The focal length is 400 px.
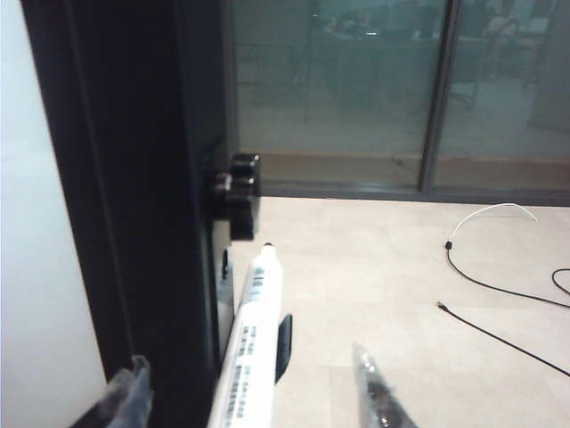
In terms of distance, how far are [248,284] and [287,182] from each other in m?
2.052

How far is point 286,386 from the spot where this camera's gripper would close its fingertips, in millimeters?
1095

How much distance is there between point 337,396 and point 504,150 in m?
1.607

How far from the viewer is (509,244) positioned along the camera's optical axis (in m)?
1.835

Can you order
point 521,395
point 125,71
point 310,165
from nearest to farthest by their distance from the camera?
point 125,71 < point 521,395 < point 310,165

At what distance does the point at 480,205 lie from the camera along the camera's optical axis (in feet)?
7.276

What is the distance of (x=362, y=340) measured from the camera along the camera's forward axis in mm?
1264

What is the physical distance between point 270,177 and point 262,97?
0.421 metres

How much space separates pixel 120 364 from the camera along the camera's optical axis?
0.114 metres

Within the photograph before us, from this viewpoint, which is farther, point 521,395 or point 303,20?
point 303,20

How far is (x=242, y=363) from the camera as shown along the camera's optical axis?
10.7 centimetres

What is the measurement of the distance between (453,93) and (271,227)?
108.6 centimetres

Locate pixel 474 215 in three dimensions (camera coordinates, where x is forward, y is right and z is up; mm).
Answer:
(2102, 952, -13)

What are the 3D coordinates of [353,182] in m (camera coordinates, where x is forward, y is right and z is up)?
(2.167, 0.338, 0.163)

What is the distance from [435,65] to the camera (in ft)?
6.185

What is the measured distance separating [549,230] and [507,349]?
38.99 inches

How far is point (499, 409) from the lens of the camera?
104.5 cm

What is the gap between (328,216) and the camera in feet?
6.719

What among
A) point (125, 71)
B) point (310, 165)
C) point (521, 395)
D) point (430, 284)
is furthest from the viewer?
point (310, 165)

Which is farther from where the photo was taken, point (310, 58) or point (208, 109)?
point (310, 58)

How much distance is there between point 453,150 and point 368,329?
119.4cm

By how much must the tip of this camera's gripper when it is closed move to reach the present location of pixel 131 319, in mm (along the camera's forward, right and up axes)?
(5, -30, 11)

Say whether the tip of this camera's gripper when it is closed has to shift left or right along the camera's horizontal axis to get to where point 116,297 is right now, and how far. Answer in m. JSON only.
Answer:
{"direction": "left", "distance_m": 0.034}

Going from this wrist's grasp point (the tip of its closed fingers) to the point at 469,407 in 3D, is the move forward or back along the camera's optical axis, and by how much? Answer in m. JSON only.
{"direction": "forward", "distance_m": 0.953}

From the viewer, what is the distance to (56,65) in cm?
7.8

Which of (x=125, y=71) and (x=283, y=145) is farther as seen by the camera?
(x=283, y=145)

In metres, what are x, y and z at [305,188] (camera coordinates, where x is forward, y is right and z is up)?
(2.197, 0.081, 0.132)
